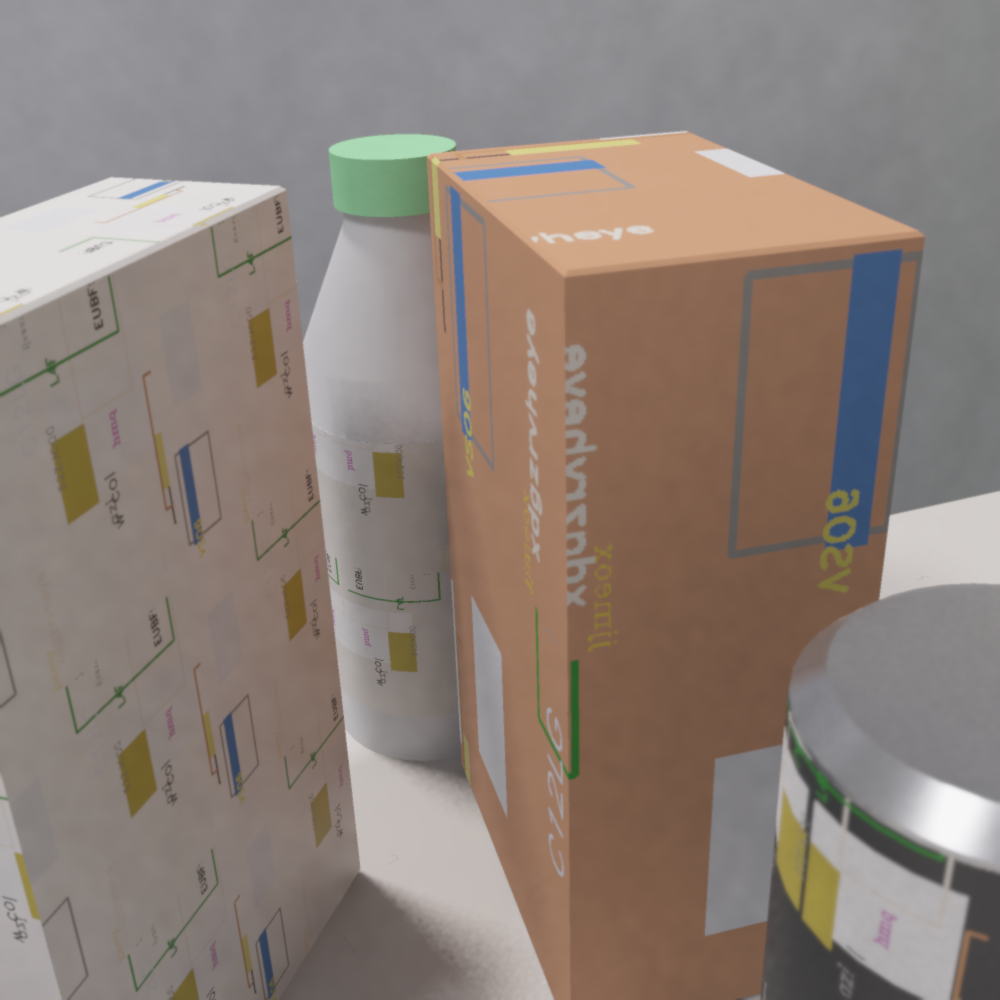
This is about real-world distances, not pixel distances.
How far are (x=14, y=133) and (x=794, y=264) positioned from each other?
53.7 cm

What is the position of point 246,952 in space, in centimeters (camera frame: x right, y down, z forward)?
(-5.2, 9.2, 25.1)

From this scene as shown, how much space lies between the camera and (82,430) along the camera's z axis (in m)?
0.181

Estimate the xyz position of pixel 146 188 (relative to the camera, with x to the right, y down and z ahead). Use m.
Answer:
(-0.066, -0.058, 0.229)

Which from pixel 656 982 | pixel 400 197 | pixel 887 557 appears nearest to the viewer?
pixel 656 982

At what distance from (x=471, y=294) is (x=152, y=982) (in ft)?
0.459

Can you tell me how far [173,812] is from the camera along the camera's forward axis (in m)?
0.218

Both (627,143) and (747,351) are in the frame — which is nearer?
(747,351)

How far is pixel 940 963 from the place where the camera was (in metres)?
0.129

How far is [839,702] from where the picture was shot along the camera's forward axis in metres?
0.138

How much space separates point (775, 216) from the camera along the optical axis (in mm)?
207

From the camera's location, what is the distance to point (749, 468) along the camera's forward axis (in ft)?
0.677

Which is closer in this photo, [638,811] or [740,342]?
[740,342]

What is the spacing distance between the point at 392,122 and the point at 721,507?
528 millimetres

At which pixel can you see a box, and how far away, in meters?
[653, 523], 0.206 meters

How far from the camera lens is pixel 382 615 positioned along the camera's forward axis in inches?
12.64

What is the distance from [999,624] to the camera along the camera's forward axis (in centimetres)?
15.1

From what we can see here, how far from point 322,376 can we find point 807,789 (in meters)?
0.188
